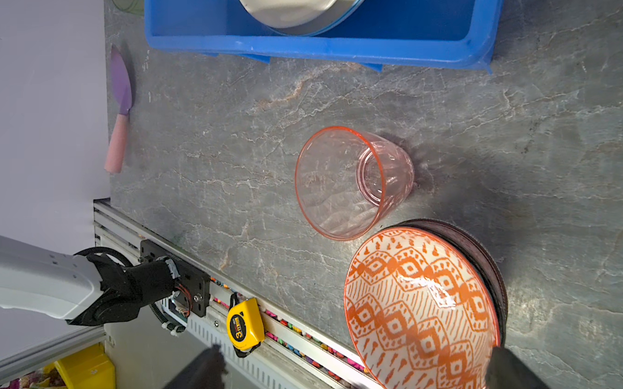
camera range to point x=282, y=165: 40.0cm
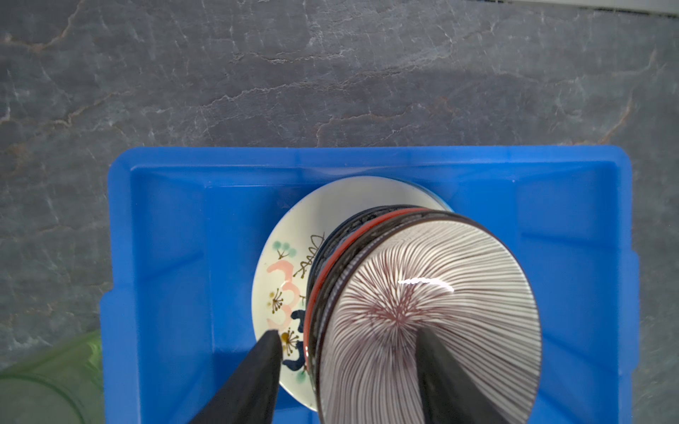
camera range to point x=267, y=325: 20.2cm
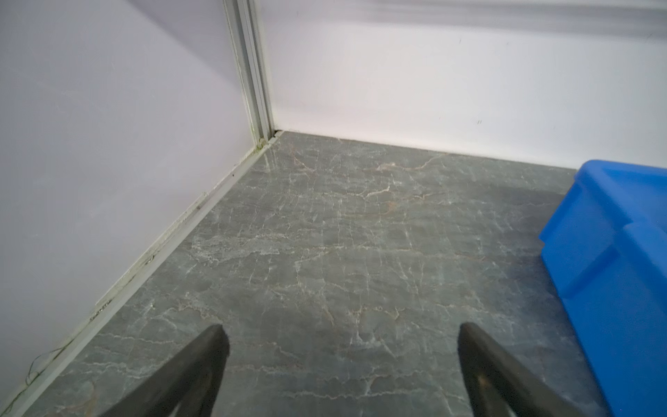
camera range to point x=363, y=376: 17.1cm
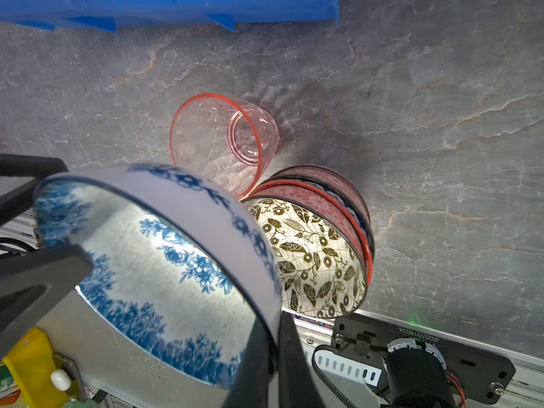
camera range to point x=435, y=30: 18.4cm
